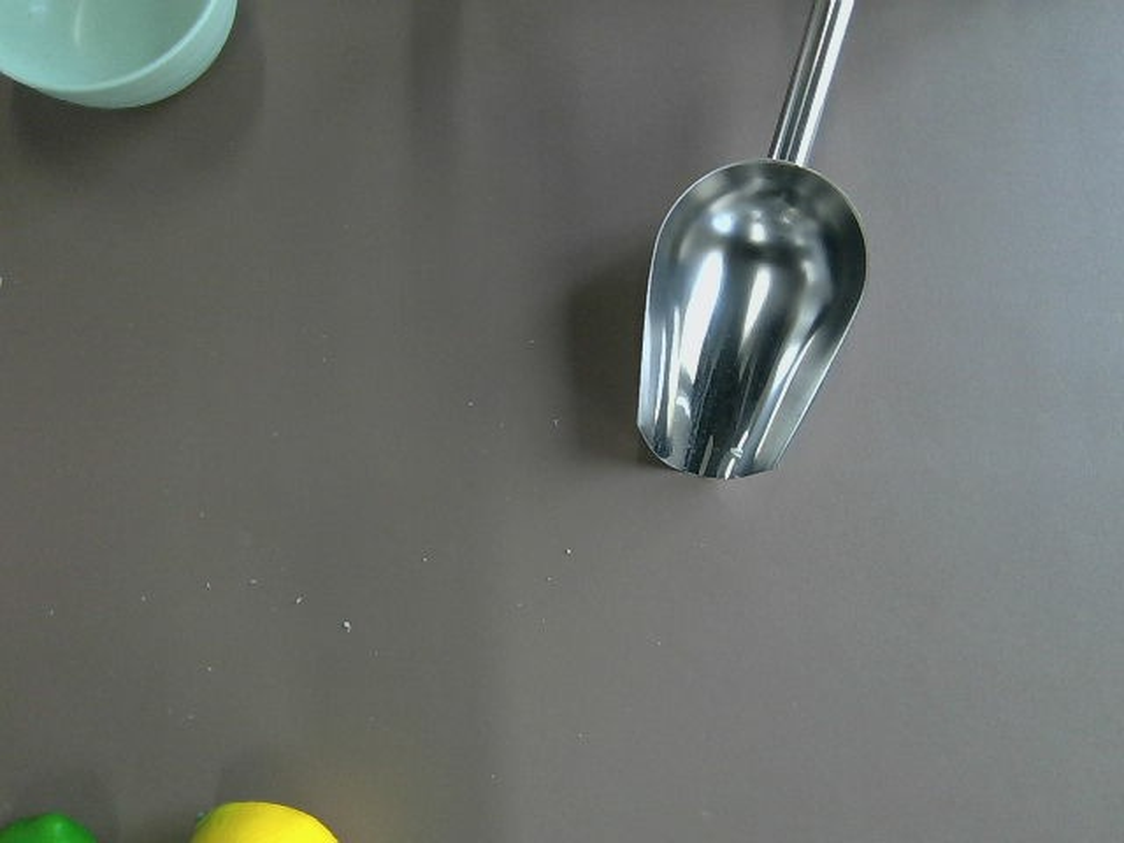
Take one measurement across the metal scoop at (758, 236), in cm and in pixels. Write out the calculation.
True size ≈ 9.1 cm
Edges: (661, 227), (865, 247)
Size in the image = √((865 - 661)² + (247 - 227)²) = 205 px
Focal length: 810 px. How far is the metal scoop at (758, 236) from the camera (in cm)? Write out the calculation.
Depth = focal length × true size / size in the image = 810 × 9.1 / 205 = 36.0 cm
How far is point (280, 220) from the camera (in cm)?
41.7
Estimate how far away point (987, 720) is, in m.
0.379
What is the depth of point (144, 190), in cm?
42.1
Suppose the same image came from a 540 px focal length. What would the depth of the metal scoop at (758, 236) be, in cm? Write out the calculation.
Depth = focal length × true size / size in the image = 540 × 9.1 / 205 = 24.0 cm
